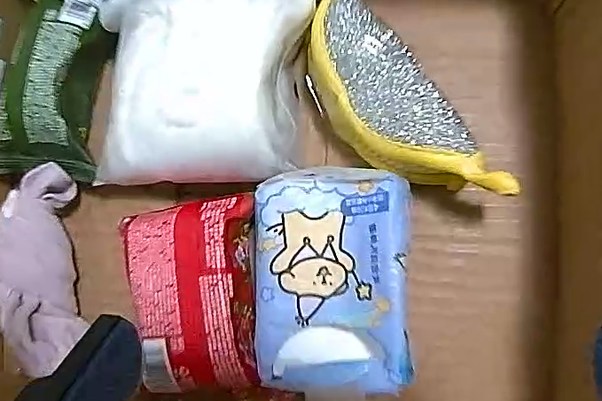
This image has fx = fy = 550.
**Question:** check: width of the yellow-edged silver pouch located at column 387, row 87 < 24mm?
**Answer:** Nope.

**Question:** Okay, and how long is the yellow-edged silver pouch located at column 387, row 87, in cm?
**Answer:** Approximately 11.1cm.

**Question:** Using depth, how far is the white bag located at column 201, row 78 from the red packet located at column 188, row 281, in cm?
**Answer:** Approximately 9.4cm.

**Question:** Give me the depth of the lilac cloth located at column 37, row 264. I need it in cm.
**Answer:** Approximately 24.4cm.

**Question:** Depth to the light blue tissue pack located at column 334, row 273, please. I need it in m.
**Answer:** Approximately 0.232m.

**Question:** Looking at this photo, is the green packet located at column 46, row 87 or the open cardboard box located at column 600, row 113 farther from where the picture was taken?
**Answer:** The green packet.

